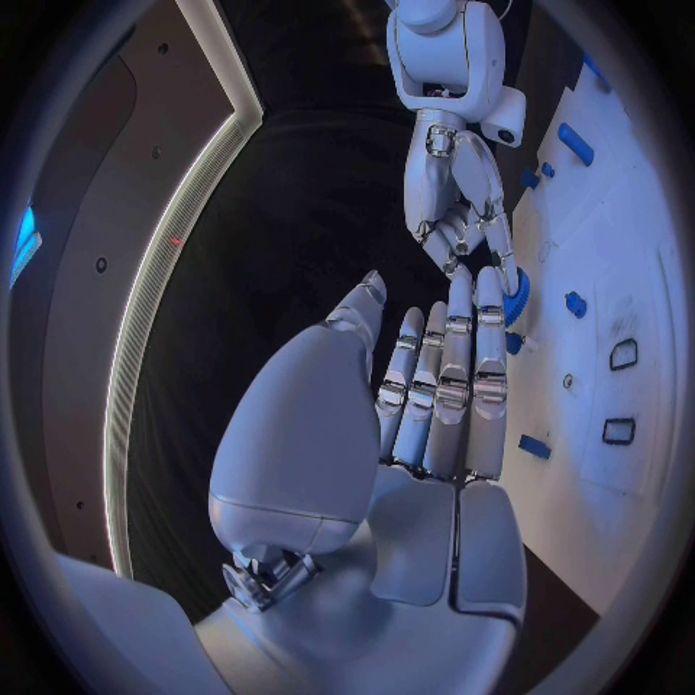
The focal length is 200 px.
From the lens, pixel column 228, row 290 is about 77 centimetres away.
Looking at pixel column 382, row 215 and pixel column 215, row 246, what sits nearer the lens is pixel column 382, row 215.
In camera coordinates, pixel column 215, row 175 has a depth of 99 centimetres.
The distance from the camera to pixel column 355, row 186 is 73 centimetres.
